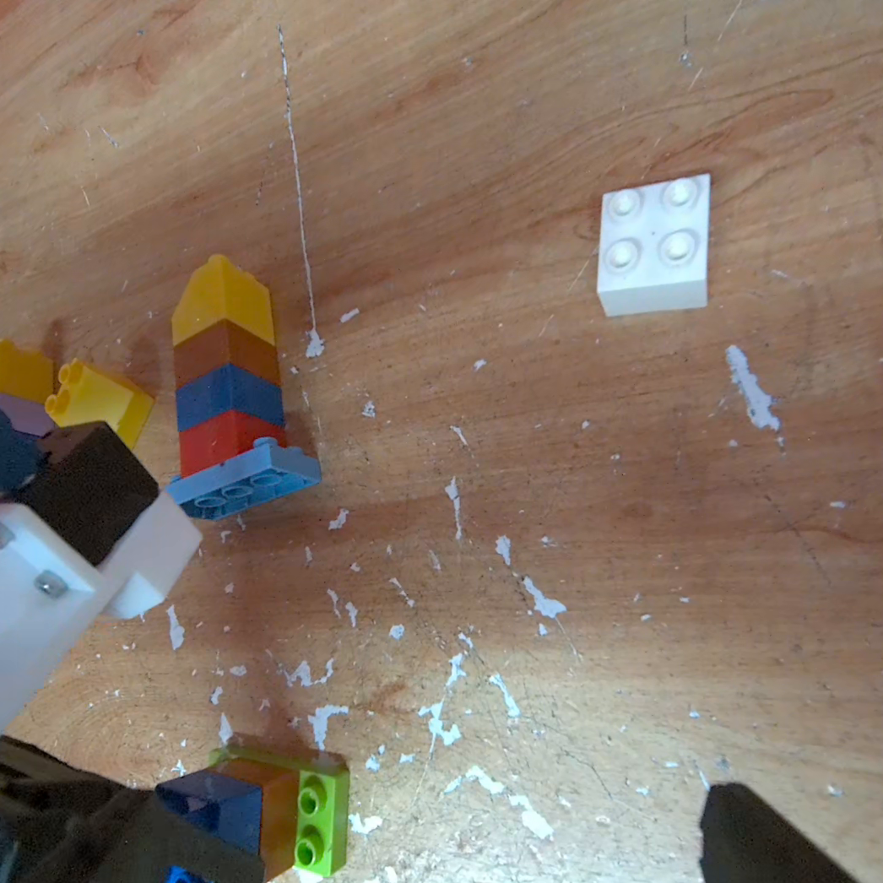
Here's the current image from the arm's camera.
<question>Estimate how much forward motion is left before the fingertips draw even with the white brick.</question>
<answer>0.128 meters</answer>
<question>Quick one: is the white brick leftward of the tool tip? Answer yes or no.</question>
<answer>no</answer>
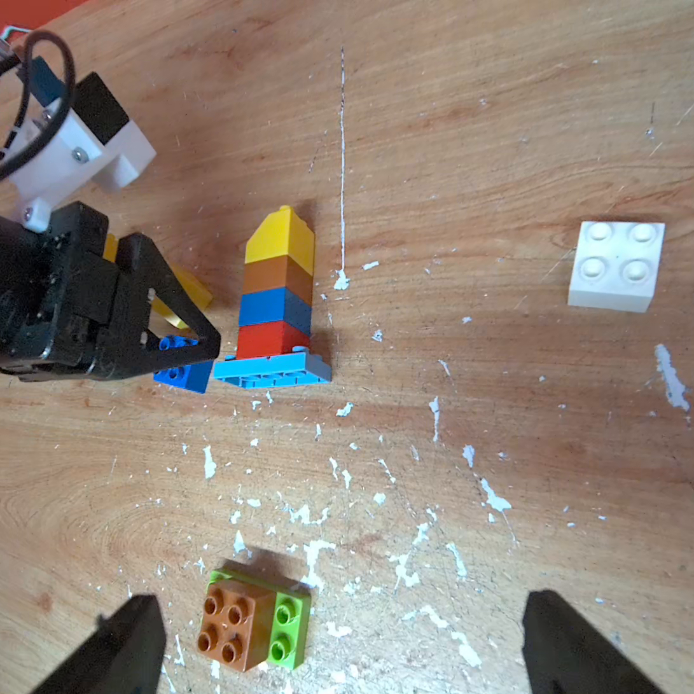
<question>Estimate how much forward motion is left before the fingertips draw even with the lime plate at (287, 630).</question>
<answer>0.082 meters</answer>
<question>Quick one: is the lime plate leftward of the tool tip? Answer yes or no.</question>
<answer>yes</answer>
